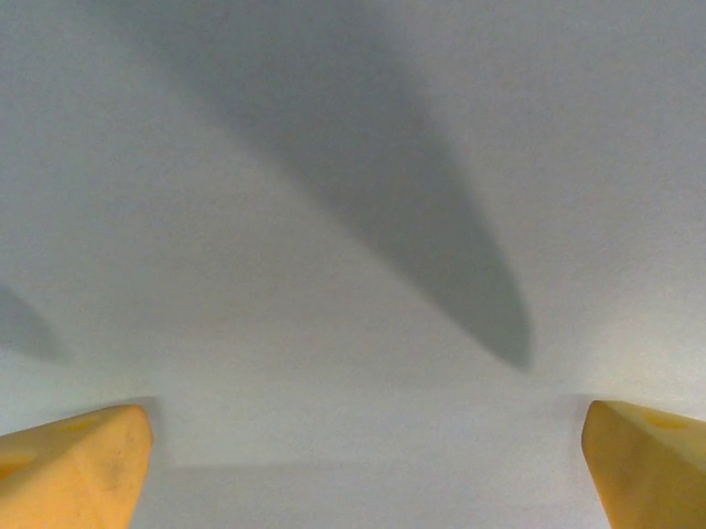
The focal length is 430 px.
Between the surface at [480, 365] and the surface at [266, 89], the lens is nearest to the surface at [266, 89].
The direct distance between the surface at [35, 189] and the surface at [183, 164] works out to 29 millimetres.
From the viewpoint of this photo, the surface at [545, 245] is 82 millimetres away.
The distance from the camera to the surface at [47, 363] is 95 millimetres.
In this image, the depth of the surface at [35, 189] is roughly 79 millimetres.
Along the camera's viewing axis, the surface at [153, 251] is 84 millimetres out.
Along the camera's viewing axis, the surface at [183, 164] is 77 millimetres out.
